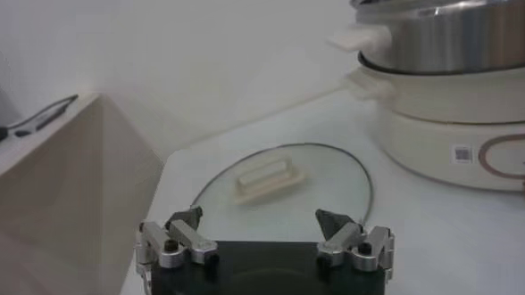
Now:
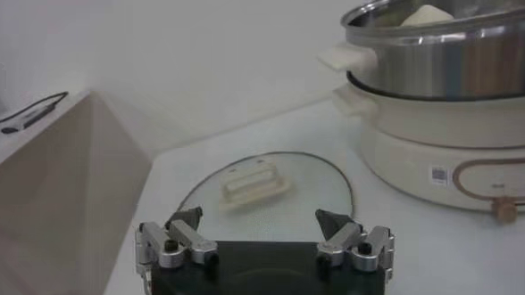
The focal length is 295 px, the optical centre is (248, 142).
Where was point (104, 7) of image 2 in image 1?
[110, 8]
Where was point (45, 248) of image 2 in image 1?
[64, 251]
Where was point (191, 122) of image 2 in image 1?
[201, 119]
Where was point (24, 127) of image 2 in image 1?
[36, 129]
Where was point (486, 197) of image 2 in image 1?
[516, 176]
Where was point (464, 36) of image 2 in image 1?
[485, 1]
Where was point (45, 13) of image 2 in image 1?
[53, 18]
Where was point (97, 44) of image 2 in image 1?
[105, 45]
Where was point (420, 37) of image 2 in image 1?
[437, 8]
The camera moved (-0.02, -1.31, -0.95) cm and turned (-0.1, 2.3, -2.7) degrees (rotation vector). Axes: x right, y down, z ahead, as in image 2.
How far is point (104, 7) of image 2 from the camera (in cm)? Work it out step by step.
Same point in image 1: (110, 8)
Lens distortion: small
Corrected for the turn = (110, 8) rotated by (0.1, -2.3, 2.7) degrees = (102, -2)
Parallax in y = -2 − 7 = -9 px, too small to triangulate
Depth ≈ 57.8 cm
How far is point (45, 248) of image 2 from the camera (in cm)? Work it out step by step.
Same point in image 1: (64, 251)
Lens distortion: small
Corrected for the turn = (64, 251) rotated by (0.1, -2.3, 2.7) degrees = (42, 244)
Parallax in y = 244 − 248 = -4 px, too small to triangulate
Depth ≈ 84.3 cm
